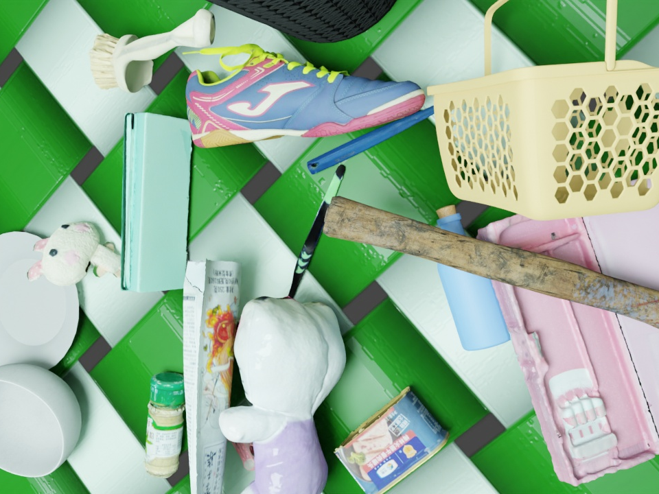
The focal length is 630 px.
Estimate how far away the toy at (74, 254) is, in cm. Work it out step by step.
Edge pixels: (27, 274), (120, 257)
Actual span across the view ≈ 10.6 cm
Apparent span = sqrt((120 - 27)^2 + (274 - 257)^2) = 95 px
Depth = focal length * actual span / apparent span = 630 * 10.6 / 95 = 70.3 cm
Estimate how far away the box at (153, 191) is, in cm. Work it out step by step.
Edge pixels: (157, 113), (154, 292)
Actual span across the view ≈ 19.2 cm
Apparent span = sqrt((157 - 154)^2 + (292 - 113)^2) = 179 px
Depth = focal length * actual span / apparent span = 630 * 19.2 / 179 = 67.6 cm
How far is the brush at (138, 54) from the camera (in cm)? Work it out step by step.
Edge pixels: (90, 67), (214, 36)
Actual span across the view ≈ 11.8 cm
Apparent span = sqrt((214 - 90)^2 + (67 - 36)^2) = 128 px
Depth = focal length * actual span / apparent span = 630 * 11.8 / 128 = 58.1 cm
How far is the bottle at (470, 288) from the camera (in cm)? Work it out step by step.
Edge pixels: (441, 207), (488, 348)
Actual span across the view ≈ 13.5 cm
Apparent span = sqrt((488 - 441)^2 + (348 - 207)^2) = 149 px
Depth = focal length * actual span / apparent span = 630 * 13.5 / 149 = 57.1 cm
